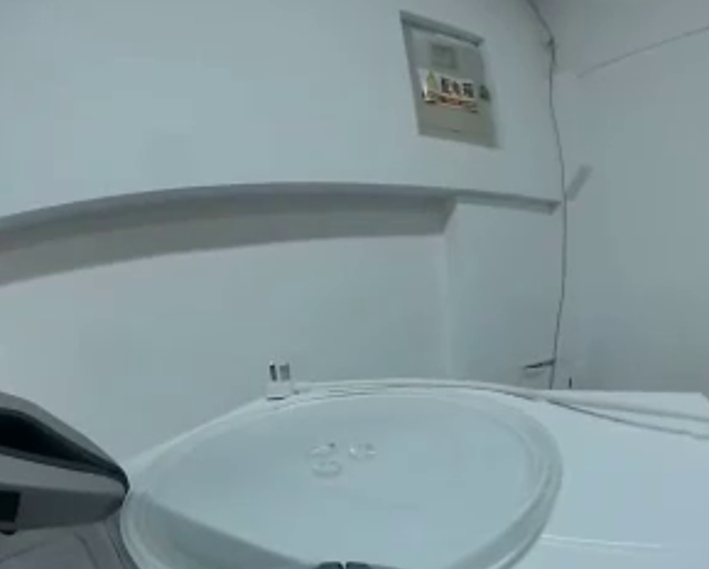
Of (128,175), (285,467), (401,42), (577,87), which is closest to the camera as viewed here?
(285,467)

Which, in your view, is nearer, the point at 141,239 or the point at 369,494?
the point at 369,494

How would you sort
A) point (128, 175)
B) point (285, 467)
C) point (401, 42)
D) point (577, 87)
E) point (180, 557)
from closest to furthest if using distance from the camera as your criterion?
point (180, 557)
point (285, 467)
point (128, 175)
point (401, 42)
point (577, 87)

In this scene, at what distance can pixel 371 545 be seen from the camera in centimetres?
12.2

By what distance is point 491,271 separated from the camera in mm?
1593

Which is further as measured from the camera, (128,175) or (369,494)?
(128,175)

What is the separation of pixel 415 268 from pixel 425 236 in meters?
0.14

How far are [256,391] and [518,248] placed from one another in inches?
51.21

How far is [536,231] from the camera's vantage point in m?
1.72

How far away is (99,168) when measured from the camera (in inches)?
36.10

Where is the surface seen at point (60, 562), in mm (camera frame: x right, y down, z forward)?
(-216, 185, 171)

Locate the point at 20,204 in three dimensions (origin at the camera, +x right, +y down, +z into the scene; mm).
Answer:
(-878, -265, 814)

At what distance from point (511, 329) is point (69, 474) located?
1.72 meters

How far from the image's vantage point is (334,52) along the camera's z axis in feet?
4.15

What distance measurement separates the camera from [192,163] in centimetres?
103.4

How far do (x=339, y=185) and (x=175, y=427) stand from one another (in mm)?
964

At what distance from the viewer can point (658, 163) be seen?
4.424 feet

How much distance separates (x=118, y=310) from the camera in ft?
3.36

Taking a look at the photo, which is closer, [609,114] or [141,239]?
[141,239]

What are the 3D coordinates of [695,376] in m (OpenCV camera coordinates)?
(1.400, 0.290, 1.175)

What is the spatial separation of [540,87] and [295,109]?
4.359 ft

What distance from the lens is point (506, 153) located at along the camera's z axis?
1.61 meters

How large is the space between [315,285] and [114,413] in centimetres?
79.2
